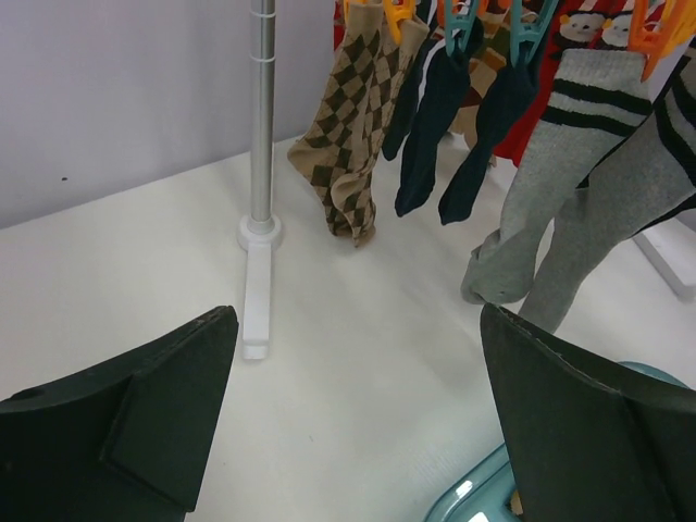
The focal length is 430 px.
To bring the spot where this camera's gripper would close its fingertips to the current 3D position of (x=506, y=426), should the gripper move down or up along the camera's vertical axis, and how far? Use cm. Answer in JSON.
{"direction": "down", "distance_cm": 2.9}

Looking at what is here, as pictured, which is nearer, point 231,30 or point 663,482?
point 663,482

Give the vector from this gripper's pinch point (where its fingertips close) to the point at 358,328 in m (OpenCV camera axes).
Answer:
(0.011, 0.065, 0.382)

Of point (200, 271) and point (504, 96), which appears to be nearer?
point (504, 96)

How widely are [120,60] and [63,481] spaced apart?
1.815 feet

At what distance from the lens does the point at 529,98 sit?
0.29m

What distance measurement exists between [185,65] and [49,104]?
0.530ft

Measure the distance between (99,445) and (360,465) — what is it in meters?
0.40

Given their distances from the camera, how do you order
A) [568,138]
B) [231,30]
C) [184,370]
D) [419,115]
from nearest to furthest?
[184,370], [568,138], [419,115], [231,30]

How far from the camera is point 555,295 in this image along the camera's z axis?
1.248ft

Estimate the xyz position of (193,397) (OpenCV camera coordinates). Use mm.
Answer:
(-41, 36, 114)

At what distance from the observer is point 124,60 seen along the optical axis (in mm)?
500

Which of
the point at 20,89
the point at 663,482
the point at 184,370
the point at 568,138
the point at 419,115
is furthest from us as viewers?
the point at 20,89

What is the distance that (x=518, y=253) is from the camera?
14.72 inches

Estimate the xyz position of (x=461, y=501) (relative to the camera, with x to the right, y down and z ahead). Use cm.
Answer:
(10.6, 22.6, 39.9)

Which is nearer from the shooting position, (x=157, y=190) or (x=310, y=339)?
(x=310, y=339)

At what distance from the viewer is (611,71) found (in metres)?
0.26

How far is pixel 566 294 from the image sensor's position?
374mm

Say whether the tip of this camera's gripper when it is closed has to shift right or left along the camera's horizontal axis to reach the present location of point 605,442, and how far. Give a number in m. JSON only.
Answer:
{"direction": "right", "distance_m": 0.044}

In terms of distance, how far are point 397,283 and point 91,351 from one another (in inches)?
14.63

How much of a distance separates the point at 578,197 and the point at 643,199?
6.5cm

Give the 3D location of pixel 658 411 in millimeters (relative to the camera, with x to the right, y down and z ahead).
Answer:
(44, 22, 61)

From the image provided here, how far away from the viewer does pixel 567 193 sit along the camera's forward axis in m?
0.32

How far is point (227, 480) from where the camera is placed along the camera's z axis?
0.41m

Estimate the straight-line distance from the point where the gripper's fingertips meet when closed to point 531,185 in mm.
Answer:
230

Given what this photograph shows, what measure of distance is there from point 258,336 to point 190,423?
38.5cm

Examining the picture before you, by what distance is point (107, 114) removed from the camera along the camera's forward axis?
20.98 inches
